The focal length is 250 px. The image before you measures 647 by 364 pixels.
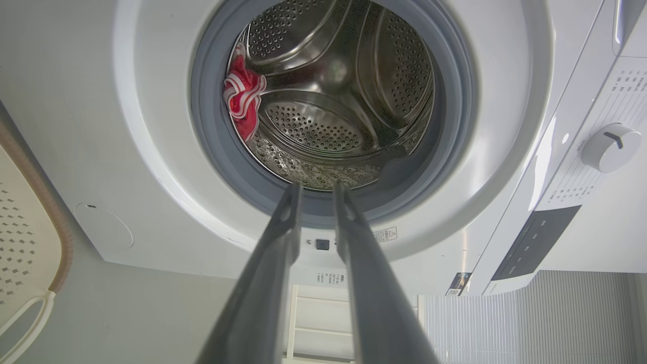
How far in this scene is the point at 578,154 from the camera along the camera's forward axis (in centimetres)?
28.9

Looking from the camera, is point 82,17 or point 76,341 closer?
point 82,17

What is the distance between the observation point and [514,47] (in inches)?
9.64

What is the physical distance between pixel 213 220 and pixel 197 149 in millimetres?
123

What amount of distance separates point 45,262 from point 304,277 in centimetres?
36.6

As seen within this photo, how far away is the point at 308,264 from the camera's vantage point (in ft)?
1.41

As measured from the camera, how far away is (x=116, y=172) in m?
0.36

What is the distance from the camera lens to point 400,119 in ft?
2.23

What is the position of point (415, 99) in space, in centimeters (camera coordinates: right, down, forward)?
(24.1, -19.8, 63.8)

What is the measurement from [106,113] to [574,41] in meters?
0.53

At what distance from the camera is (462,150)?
312 millimetres

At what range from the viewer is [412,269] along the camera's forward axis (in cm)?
40.7

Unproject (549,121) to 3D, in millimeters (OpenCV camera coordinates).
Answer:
(252, -61, 266)

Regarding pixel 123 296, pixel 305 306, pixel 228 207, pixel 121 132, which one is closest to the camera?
pixel 121 132

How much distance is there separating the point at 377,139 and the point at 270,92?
32.8 cm

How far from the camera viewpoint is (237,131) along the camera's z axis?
0.43 meters

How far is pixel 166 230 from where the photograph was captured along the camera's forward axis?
1.364 feet

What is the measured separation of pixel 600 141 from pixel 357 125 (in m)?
0.51

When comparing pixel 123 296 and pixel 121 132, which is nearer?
pixel 121 132

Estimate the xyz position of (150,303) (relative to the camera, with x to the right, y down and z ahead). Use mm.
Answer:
(-466, 347, 661)

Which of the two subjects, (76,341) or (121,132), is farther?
(76,341)

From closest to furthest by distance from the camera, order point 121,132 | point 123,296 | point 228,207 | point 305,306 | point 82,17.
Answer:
point 82,17, point 121,132, point 228,207, point 123,296, point 305,306

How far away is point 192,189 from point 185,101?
138 mm
